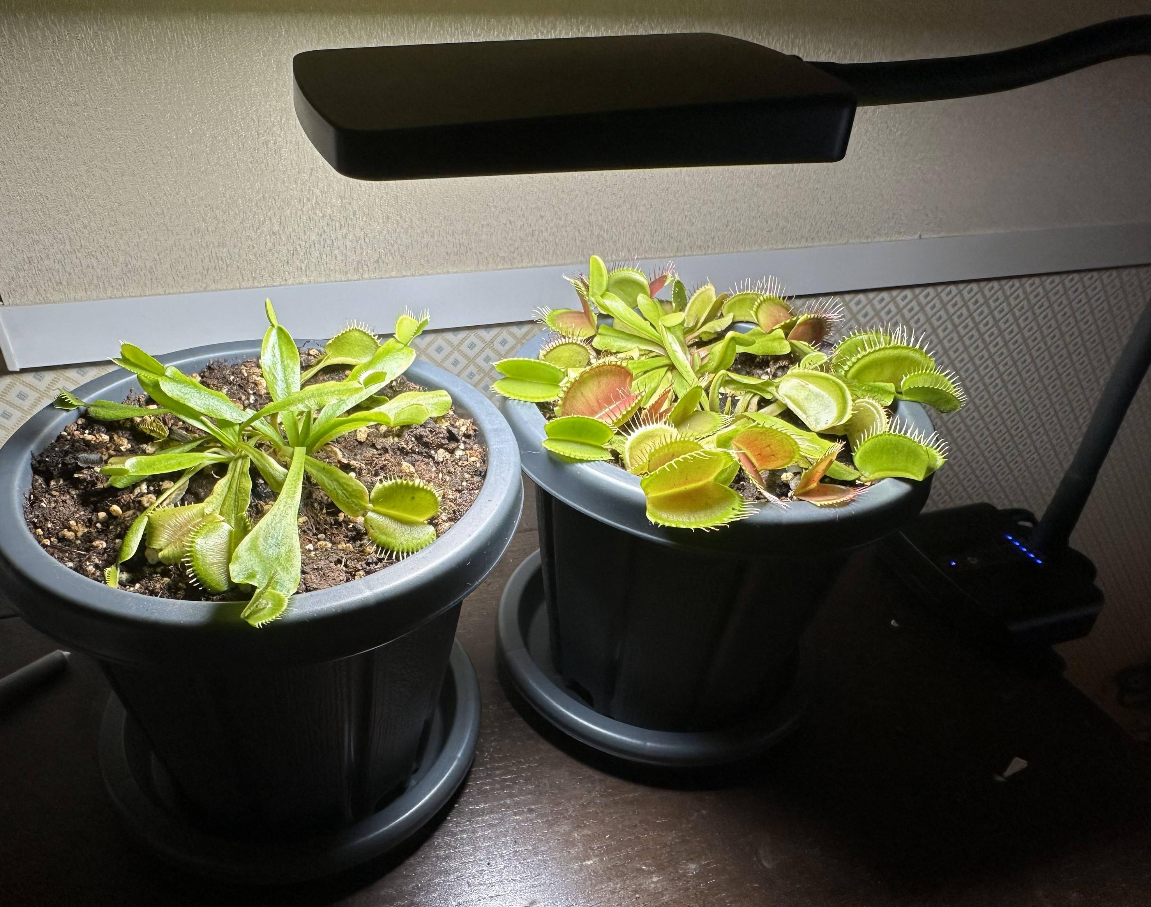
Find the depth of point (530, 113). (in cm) 22.0 centimeters
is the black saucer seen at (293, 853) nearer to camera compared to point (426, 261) Yes
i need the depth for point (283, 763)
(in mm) 302 millimeters
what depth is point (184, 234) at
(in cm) 39.4 centimeters
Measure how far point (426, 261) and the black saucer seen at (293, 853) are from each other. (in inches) 9.3 inches
